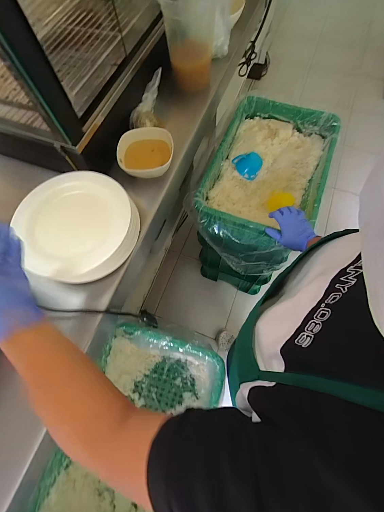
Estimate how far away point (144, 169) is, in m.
0.573
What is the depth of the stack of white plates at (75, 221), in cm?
52.6
